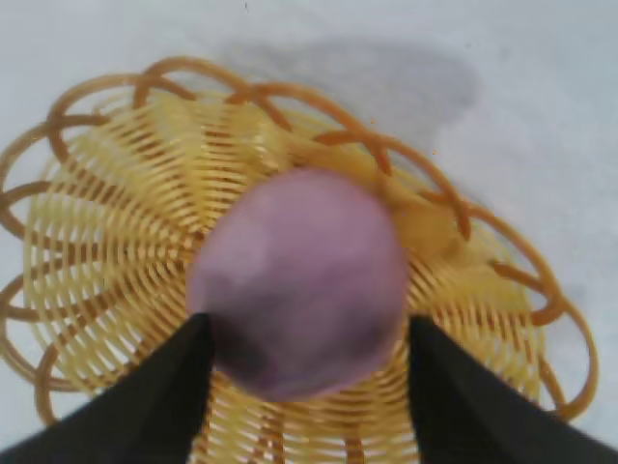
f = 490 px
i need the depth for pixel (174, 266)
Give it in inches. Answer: Close to 5.9 inches.
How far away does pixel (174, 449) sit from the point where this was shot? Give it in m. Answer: The depth is 0.093 meters.
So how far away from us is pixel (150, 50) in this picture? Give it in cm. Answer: It's roughly 16.2 centimeters from the lens.
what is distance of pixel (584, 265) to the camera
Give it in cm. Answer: Roughly 16.3 centimeters.
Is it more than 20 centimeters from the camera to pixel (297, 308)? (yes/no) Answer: No
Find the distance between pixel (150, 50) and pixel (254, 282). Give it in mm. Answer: Looks like 92 millimeters.
